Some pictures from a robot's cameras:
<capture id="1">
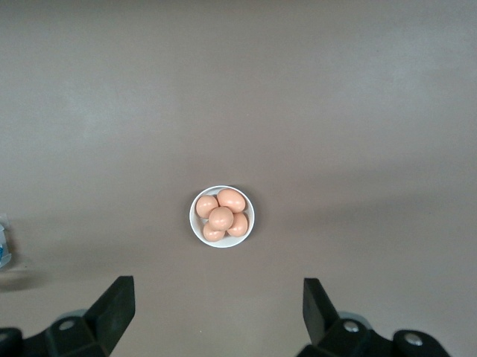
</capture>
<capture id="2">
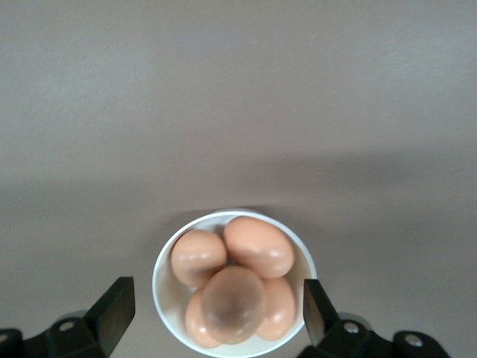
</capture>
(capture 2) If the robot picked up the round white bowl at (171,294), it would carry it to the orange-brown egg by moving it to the right in the frame.
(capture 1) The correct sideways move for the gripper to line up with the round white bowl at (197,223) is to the left.
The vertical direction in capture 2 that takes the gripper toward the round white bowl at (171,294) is down.
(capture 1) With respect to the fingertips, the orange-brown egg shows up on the right side of the frame.
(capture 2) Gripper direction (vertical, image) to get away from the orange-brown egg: up.
